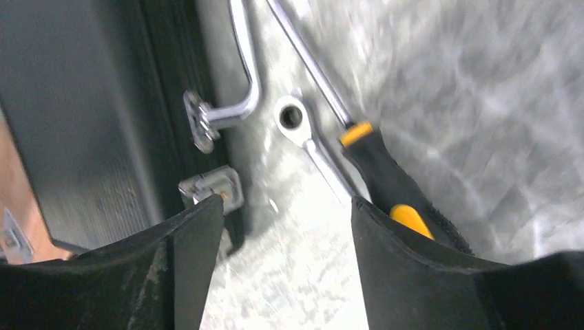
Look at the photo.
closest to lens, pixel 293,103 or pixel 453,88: pixel 453,88
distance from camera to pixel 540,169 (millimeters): 121
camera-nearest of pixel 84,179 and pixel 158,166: pixel 158,166
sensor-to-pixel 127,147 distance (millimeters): 162
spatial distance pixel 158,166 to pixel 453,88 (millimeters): 153
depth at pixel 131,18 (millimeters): 151
